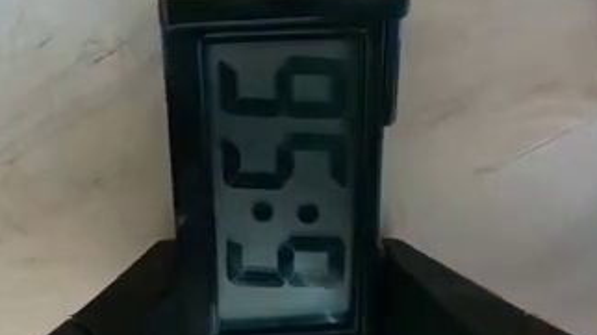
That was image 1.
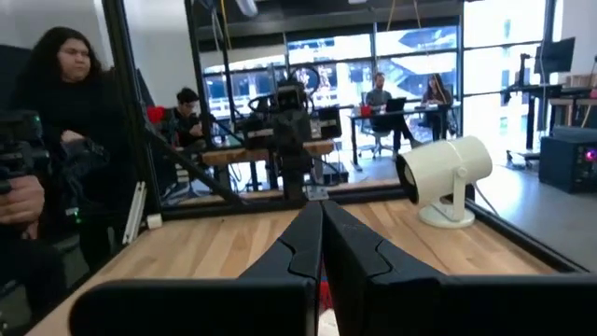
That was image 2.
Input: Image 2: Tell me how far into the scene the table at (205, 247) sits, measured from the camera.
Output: 60.0 centimeters
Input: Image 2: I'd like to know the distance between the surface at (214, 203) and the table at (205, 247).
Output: 21.4 centimeters
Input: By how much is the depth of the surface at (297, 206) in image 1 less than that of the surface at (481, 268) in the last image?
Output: 34.6 centimeters
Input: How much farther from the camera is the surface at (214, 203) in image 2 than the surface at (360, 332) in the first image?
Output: 69.7 centimeters
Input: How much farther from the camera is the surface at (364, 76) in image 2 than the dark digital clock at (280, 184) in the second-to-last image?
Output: 394.6 centimeters
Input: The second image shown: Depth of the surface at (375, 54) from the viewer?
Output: 396.8 centimeters
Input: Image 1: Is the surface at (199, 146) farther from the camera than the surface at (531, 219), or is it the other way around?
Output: the surface at (531, 219)
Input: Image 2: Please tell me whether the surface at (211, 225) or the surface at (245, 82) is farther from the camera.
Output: the surface at (245, 82)
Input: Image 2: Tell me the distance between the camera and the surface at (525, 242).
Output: 47.7 centimeters
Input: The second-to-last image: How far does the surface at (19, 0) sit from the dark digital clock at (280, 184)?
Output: 5.1 centimeters
